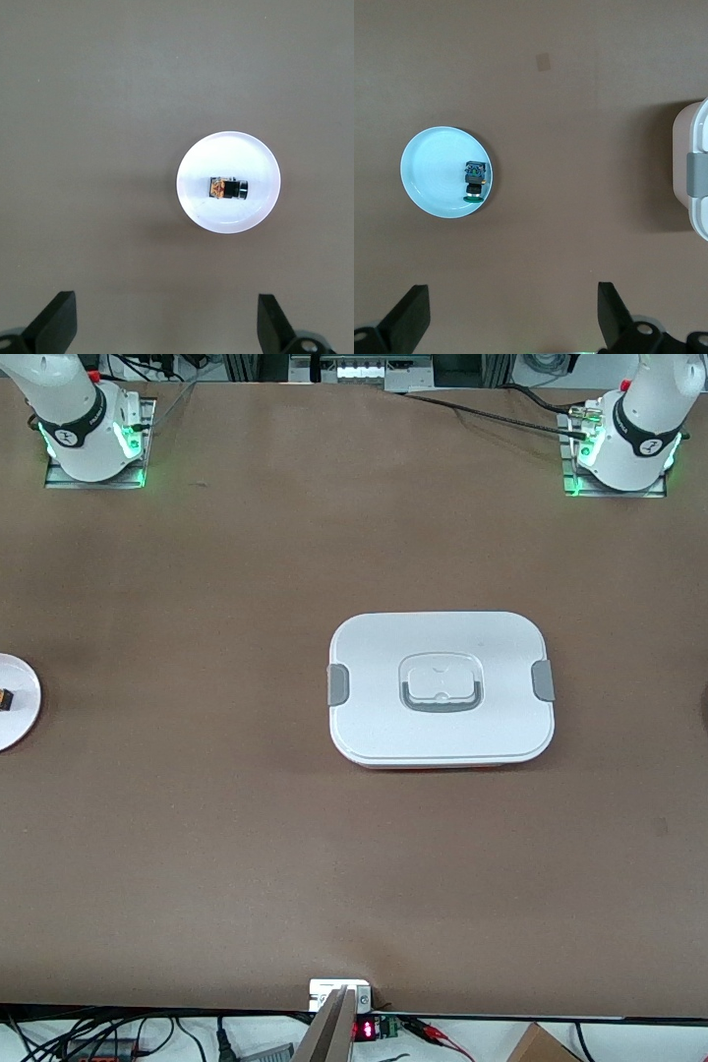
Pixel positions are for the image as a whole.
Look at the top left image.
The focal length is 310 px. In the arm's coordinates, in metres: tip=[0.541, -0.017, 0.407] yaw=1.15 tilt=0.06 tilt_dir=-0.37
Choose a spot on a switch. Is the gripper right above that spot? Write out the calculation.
Switch: pixel (228, 188)
Spot straight below the gripper: (181, 182)
Gap right in the picture ≈ 0.082 m
Gap up in the picture ≈ -0.008 m
Picture right, in the arm's axes = (cos(yaw), sin(yaw)) = (cos(1.15), sin(1.15)) = (0.408, 0.913)
Picture up, in the arm's axes = (-sin(yaw), cos(yaw)) = (-0.913, 0.408)
Move = gap right · picture right + gap up · picture up = 0.082 · (0.408, 0.913) + (-0.008) · (-0.913, 0.408) = (0.041, 0.072) m
Target = tip + move = (0.541, -0.017) + (0.041, 0.072) = (0.582, 0.055) m
Distance to move = √(0.041² + 0.072²) = 0.083 m
Lined up (within 0.02 m)? 0.083 ≥ 0.02, so no
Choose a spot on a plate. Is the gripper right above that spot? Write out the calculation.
Plate: pixel (196, 167)
Spot straight below the gripper: (181, 182)
Gap right in the picture ≈ 0.028 m
Gap up in the picture ≈ 0.027 m
Picture right, in the arm's axes = (cos(yaw), sin(yaw)) = (cos(1.15), sin(1.15)) = (0.408, 0.913)
Picture up, in the arm's axes = (-sin(yaw), cos(yaw)) = (-0.913, 0.408)
Move = gap right · picture right + gap up · picture up = 0.028 · (0.408, 0.913) + 0.027 · (-0.913, 0.408) = (-0.013, 0.037) m
Target = tip + move = (0.541, -0.017) + (-0.013, 0.037) = (0.528, 0.020) m
Distance to move = √((-0.013)² + 0.037²) = 0.039 m
Lined up (within 0.02 m)? 0.039 ≥ 0.02, so no
